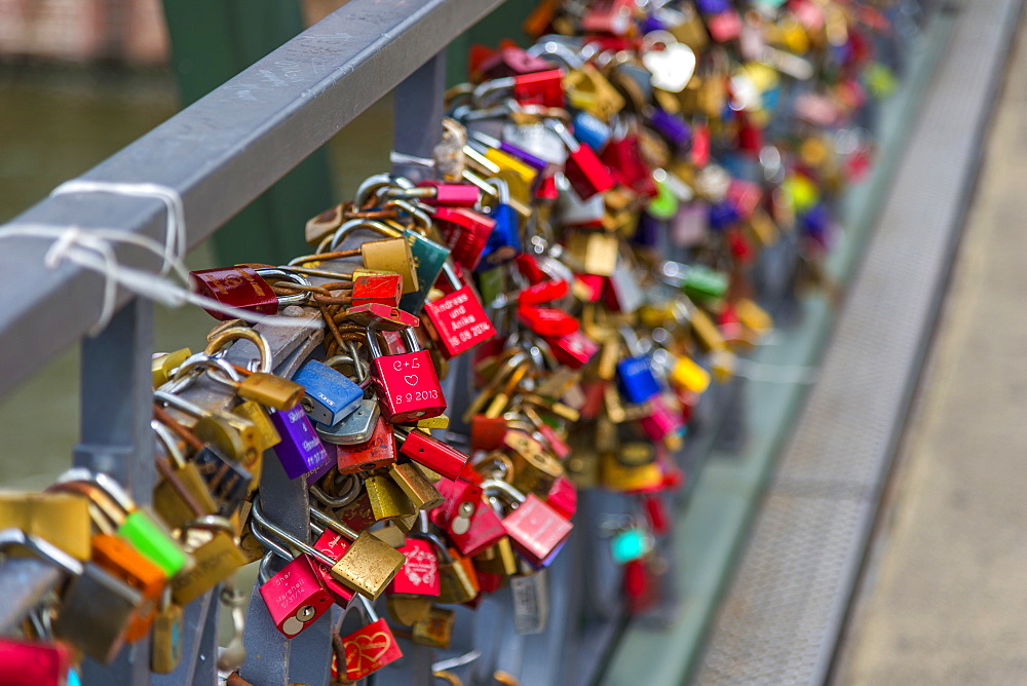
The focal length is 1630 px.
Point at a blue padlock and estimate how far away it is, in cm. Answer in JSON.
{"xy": [501, 231], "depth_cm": 111.6}
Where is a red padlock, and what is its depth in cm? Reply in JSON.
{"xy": [406, 381], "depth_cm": 93.6}
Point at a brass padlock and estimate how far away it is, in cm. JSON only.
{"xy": [207, 559], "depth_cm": 77.3}
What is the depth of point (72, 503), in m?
0.71
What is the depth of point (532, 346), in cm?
118.4
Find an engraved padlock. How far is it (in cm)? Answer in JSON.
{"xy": [245, 289], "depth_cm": 88.0}
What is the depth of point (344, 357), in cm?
92.1
